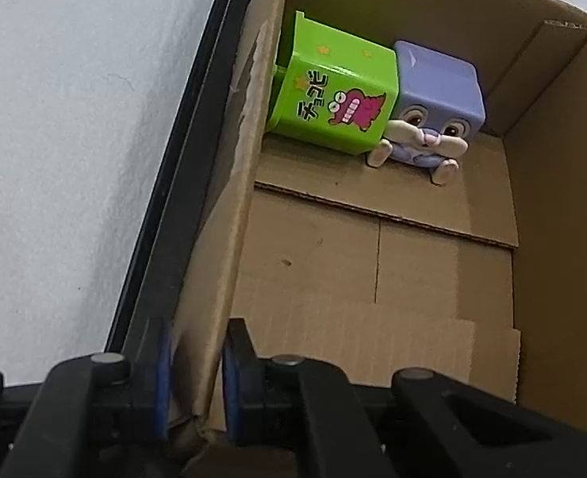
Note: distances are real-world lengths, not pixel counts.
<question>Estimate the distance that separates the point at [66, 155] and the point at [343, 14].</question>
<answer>0.134 m</answer>
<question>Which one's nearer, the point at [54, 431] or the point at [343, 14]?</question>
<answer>The point at [54, 431]</answer>
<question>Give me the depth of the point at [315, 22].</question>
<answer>0.227 m</answer>
